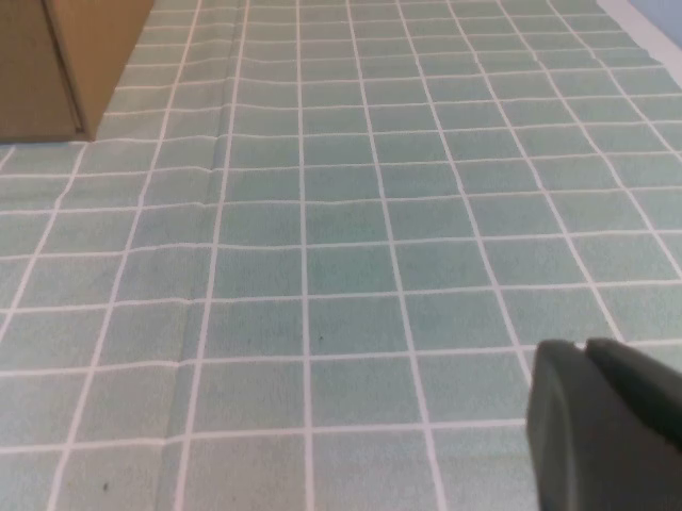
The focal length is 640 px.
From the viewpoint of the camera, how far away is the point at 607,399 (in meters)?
0.09

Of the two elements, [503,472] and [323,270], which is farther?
[323,270]

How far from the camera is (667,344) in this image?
28.7 cm

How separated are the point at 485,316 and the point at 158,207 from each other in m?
0.19

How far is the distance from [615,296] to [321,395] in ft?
0.49

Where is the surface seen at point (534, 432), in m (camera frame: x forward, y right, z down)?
(0.116, 0.036, 0.031)

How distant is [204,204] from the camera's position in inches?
14.49

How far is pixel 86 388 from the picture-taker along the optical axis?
273 millimetres

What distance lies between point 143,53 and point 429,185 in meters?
0.28

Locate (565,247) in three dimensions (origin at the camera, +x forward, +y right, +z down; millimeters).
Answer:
(336, 121, -8)

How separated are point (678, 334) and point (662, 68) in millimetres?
280

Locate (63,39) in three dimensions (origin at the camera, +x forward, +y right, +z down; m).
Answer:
(0.383, -0.159, -0.132)

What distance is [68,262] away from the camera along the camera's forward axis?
13.09 inches

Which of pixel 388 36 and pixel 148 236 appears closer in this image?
pixel 148 236

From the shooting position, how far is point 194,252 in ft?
1.10

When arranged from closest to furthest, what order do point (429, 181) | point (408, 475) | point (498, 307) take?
point (408, 475) → point (498, 307) → point (429, 181)

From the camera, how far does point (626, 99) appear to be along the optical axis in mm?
451

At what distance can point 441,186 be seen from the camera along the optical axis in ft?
1.24

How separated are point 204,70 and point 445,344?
314mm

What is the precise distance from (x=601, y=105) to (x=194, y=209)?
0.935 ft

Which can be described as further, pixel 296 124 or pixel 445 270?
pixel 296 124

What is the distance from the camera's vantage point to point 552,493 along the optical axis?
10.3cm

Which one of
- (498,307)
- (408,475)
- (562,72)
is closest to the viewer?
(408,475)
